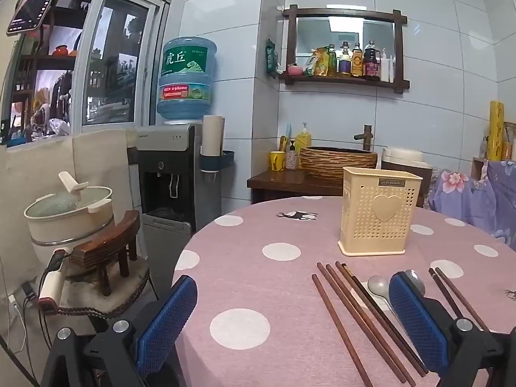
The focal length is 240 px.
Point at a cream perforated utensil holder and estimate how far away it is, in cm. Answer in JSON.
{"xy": [380, 197], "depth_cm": 40.0}
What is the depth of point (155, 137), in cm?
86.9
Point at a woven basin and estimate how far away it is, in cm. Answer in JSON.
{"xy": [325, 162], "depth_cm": 102.9}
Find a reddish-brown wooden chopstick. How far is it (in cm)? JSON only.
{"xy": [314, 277], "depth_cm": 35.9}
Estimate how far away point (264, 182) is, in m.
1.069
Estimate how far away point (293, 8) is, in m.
1.152
